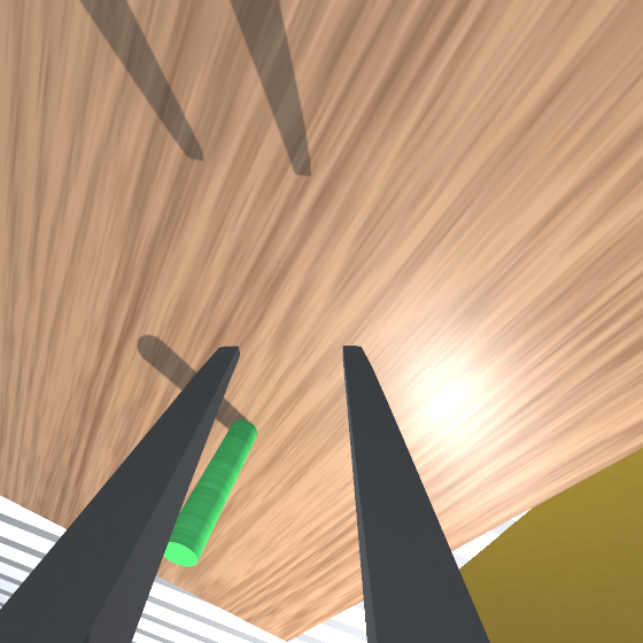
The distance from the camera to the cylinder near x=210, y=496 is 16 cm.
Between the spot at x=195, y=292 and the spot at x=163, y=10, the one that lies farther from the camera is the spot at x=195, y=292.
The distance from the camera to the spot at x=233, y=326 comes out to 18 cm.
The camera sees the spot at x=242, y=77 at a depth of 13 cm.
